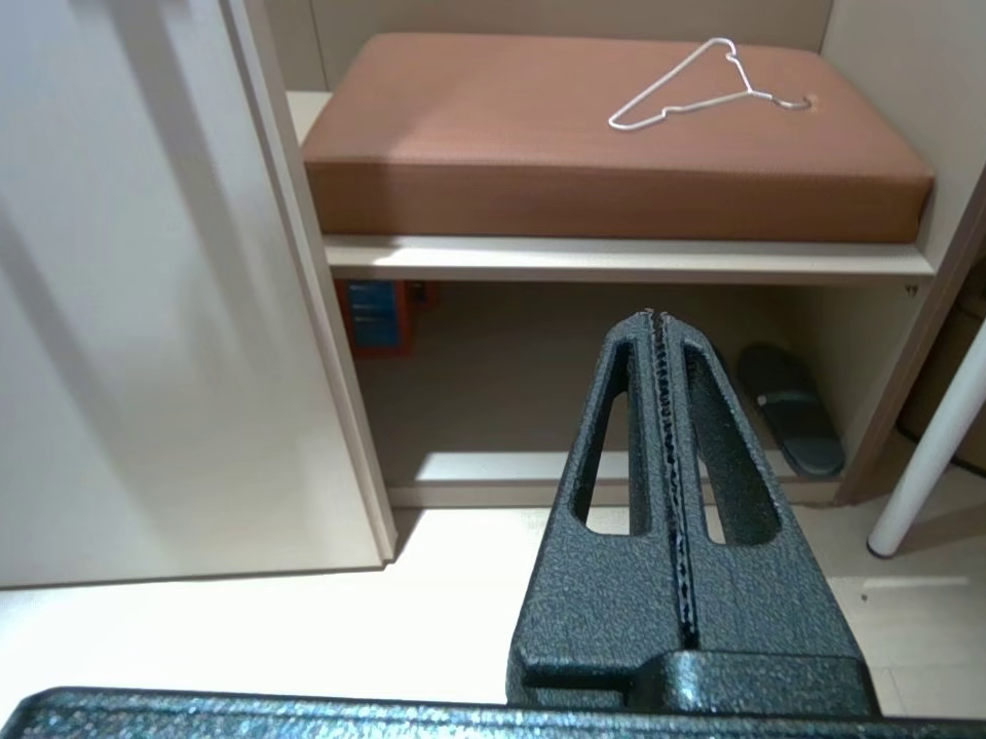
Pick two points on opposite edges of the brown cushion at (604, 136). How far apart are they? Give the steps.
Actual size ≈ 68.2 cm
Edges: (310, 132), (904, 142)
Apparent size = √((904 - 310)² + (142 - 132)²) = 594 px
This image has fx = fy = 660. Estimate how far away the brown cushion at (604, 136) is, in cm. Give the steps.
Depth = focal length × actual size / apparent size = 660 × 68.2 / 594 = 75.8 cm
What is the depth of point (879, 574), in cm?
94.1
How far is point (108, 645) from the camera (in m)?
0.81
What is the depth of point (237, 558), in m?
0.86
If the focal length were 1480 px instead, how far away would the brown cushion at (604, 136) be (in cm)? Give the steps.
Depth = focal length × actual size / apparent size = 1480 × 68.2 / 594 = 169.9 cm
